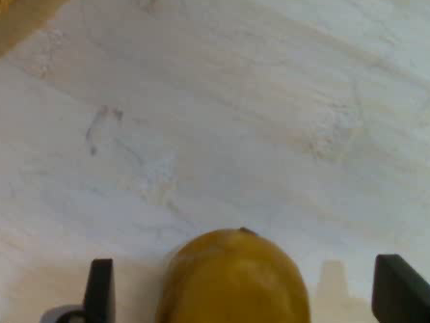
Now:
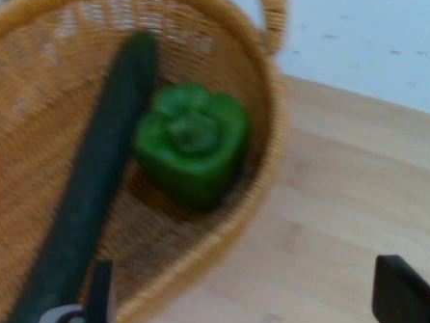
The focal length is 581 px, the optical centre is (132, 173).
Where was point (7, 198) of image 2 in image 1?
out of view
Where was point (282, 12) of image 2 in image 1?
out of view
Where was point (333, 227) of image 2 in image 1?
out of view
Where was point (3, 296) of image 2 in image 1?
out of view
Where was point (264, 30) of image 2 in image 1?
out of view
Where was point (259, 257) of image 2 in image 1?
[102, 17]
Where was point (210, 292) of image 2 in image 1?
[19, 68]
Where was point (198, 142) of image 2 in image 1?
out of view
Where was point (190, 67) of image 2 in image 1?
out of view
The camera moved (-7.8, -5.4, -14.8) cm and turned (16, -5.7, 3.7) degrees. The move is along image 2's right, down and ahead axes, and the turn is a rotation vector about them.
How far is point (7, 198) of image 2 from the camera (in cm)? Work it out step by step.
Match in image 1: out of view, so can't triangulate
Estimated depth ≈ 46.4 cm
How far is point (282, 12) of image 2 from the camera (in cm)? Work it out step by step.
Match in image 1: out of view, so can't triangulate
Estimated depth ≈ 39.2 cm
